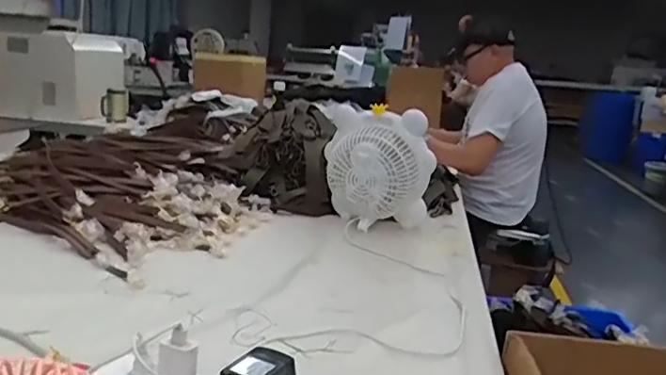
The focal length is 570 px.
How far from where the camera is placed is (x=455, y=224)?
1286 millimetres

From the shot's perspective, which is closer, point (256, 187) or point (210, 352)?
point (210, 352)

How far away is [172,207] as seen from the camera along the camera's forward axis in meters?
1.105

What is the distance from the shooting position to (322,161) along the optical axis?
1300mm

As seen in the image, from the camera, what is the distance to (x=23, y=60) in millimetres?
2121

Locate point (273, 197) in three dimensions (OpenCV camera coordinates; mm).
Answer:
(-141, 23, 1346)

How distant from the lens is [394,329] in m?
0.798

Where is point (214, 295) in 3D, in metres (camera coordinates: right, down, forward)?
(-0.180, 0.163, 0.862)

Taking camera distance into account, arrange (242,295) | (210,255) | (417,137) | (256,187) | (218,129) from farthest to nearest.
(218,129) → (256,187) → (417,137) → (210,255) → (242,295)

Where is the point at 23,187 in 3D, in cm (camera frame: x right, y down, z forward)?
(-64.2, -0.1, 118.4)

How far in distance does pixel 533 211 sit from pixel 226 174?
1.173 m

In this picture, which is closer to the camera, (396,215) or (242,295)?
(242,295)

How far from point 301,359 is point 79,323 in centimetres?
29.8

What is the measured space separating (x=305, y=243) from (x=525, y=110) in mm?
903

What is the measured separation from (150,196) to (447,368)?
670mm

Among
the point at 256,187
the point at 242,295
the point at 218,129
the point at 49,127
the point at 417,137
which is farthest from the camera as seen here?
the point at 49,127

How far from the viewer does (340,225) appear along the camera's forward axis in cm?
122.2

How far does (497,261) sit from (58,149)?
57.93 inches

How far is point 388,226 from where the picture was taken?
124.6cm

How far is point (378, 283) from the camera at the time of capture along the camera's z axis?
96.0 centimetres

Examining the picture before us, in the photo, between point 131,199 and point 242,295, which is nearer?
point 242,295

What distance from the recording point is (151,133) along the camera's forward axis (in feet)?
5.973

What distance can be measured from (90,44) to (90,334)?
66.06 inches
